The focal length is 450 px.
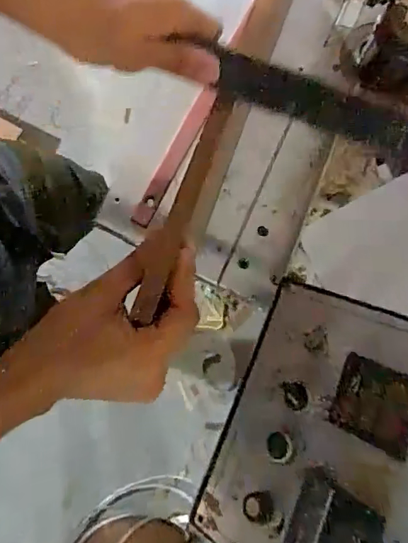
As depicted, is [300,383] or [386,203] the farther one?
[386,203]

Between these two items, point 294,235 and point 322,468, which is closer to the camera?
point 322,468

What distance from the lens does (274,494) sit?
50.4 centimetres

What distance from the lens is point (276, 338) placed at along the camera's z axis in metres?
0.557

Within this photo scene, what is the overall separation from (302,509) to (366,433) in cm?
9.1

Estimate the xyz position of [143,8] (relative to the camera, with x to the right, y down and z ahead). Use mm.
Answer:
(-40, -175, 268)

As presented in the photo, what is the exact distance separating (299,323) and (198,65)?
1.112 feet

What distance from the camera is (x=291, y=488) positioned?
499mm

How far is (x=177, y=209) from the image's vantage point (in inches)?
13.43

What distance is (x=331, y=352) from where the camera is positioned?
52.1cm

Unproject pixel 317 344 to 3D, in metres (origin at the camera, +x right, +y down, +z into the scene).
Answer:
(0.121, 0.070, 0.534)

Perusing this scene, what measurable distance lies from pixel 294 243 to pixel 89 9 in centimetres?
51.5

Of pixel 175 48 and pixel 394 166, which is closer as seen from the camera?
pixel 175 48

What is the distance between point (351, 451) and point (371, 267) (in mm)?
332

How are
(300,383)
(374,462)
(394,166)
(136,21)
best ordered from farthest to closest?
(394,166)
(300,383)
(374,462)
(136,21)

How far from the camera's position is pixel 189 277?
1.140 ft

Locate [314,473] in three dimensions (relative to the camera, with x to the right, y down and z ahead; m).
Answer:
(0.102, 0.179, 0.491)

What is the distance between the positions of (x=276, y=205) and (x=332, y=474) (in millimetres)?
376

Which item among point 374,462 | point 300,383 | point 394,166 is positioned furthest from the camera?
point 394,166

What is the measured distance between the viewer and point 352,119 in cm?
71.5

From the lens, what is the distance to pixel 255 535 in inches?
20.39

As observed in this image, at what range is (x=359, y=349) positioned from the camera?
50.7cm

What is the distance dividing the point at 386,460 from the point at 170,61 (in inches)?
15.31
